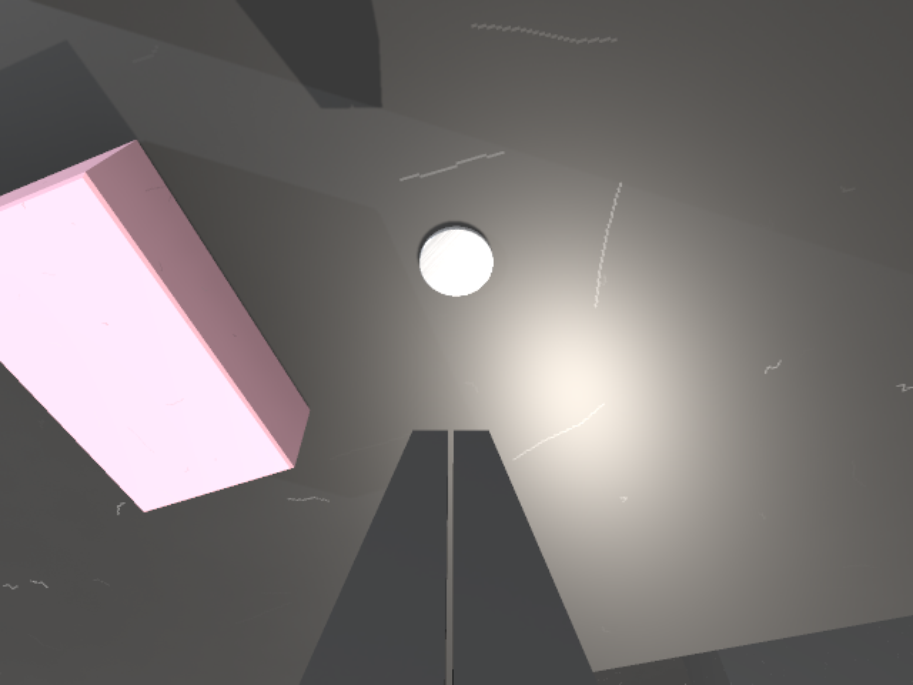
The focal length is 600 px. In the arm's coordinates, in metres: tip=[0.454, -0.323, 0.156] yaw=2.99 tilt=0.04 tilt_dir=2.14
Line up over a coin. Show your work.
Coin: pixel (455, 261)
Going straight down, the gripper lands at: (446, 292)
Gap right in the picture ≈ 0.003 m
Gap up in the picture ≈ 0.010 m
Picture right, in the arm's axes = (cos(yaw), sin(yaw)) = (cos(2.99), sin(2.99)) = (-0.989, 0.151)
Picture up, in the arm's axes = (-sin(yaw), cos(yaw)) = (-0.151, -0.989)
Move = gap right · picture right + gap up · picture up = 0.003 · (-0.989, 0.151) + 0.010 · (-0.151, -0.989) = (-0.004, -0.009) m
Goal = tip + move = (0.454, -0.323) + (-0.004, -0.009) = (0.450, -0.332) m
Length of the move = √((-0.004)² + (-0.009)²) = 0.010 m
Already lined up (within 0.02 m)? 0.010 < 0.02, so yes
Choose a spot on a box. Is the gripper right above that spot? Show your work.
Box: pixel (139, 334)
Going straight down, the gripper lands at: (446, 292)
Gap right in the picture ≈ -0.076 m
Gap up in the picture ≈ 0.003 m
Picture right, in the arm's axes = (cos(yaw), sin(yaw)) = (cos(2.99), sin(2.99)) = (-0.989, 0.151)
Picture up, in the arm's axes = (-sin(yaw), cos(yaw)) = (-0.151, -0.989)
Move = gap right · picture right + gap up · picture up = -0.076 · (-0.989, 0.151) + 0.003 · (-0.151, -0.989) = (0.075, -0.014) m
Goal = tip + move = (0.454, -0.323) + (0.075, -0.014) = (0.529, -0.337) m
Length of the move = √(0.075² + (-0.014)²) = 0.076 m
Lined up (within 0.02 m)? 0.076 ≥ 0.02, so no
